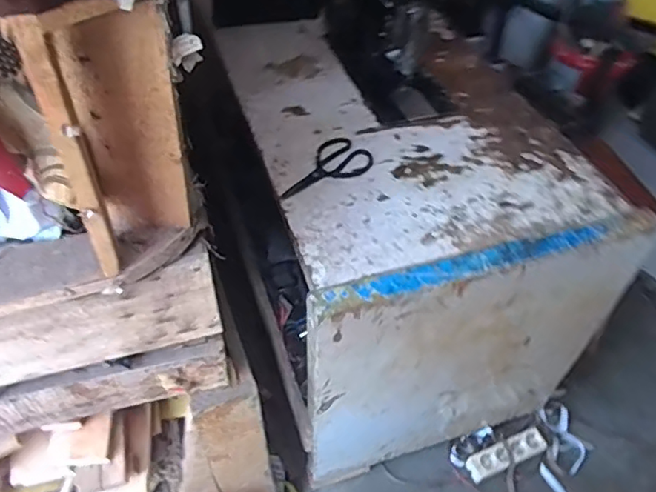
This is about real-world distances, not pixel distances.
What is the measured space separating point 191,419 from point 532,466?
888mm

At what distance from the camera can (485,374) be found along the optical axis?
1120 millimetres

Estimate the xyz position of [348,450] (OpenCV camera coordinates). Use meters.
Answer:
(0.043, 0.436, 1.194)

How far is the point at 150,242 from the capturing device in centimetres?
65.5

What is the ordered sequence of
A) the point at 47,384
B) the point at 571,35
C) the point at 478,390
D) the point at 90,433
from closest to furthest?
the point at 47,384
the point at 90,433
the point at 478,390
the point at 571,35

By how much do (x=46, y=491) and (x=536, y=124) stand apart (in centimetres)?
115.6

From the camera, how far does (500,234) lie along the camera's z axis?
91.1 centimetres

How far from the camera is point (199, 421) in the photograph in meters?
0.857

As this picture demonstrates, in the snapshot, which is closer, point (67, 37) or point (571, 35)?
point (67, 37)

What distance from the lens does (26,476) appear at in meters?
0.906

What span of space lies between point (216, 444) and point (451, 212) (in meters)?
0.551

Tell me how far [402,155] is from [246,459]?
2.030 feet

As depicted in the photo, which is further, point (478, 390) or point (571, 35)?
point (571, 35)

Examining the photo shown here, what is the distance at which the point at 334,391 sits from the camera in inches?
38.36

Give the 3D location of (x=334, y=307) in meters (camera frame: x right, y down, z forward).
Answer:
(0.010, 0.088, 0.807)

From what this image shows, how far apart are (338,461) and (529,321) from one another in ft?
1.712

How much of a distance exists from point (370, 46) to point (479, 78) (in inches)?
9.60

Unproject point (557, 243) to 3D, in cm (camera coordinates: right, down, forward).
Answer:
(36.1, -0.4, 88.6)

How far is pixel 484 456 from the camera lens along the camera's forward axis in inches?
52.58

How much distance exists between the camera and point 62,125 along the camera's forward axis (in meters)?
0.469

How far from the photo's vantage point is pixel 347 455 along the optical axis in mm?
1222

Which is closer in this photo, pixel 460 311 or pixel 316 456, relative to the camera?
pixel 460 311

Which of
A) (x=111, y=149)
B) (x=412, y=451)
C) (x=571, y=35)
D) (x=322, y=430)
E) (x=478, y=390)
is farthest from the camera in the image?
(x=571, y=35)
